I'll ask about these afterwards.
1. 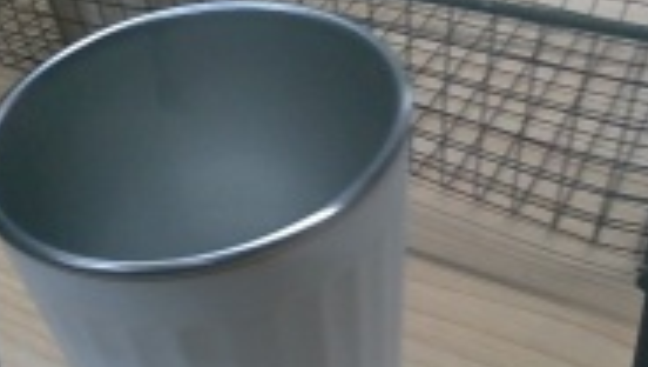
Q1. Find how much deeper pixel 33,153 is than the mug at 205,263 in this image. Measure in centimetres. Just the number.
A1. 4.7

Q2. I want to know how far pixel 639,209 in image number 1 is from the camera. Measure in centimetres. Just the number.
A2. 26.4

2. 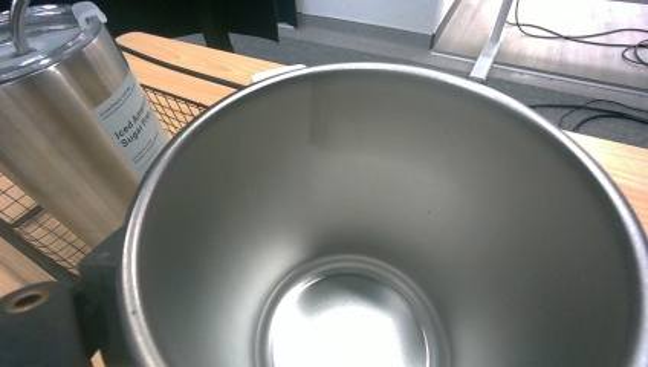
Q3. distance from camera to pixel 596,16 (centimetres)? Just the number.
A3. 184.7

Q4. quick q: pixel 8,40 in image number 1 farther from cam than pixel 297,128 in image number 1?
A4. yes

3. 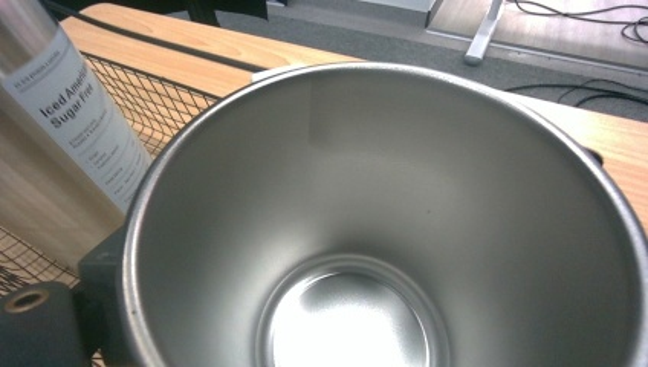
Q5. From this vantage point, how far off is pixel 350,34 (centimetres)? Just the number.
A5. 167.8

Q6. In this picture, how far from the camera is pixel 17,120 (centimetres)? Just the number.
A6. 14.1

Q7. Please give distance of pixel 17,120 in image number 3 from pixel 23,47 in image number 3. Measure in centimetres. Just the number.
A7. 3.1

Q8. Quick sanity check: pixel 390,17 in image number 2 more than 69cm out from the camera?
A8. yes

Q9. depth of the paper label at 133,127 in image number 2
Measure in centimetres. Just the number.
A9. 19.1

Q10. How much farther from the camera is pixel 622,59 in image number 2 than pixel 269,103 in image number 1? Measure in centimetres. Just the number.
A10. 137.6

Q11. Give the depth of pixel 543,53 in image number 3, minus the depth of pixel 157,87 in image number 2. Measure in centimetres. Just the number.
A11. 106.8

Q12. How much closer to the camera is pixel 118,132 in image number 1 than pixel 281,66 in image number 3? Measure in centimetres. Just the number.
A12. 17.8

